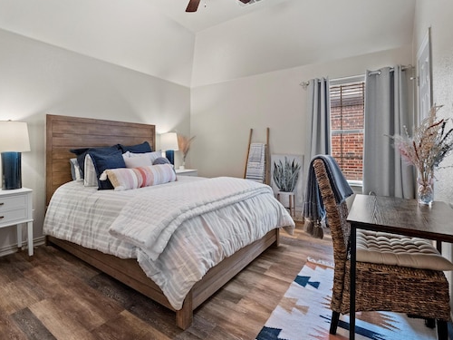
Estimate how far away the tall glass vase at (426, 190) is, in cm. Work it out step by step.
Endpoints: (426, 171), (426, 205)
True size ≈ 22.2 cm
Apparent size = 205 - 171 = 34 px
Focal length ≈ 250 px
Distance = focal length · true size / apparent size = 250 · 22.2 / 34 = 163.2 cm
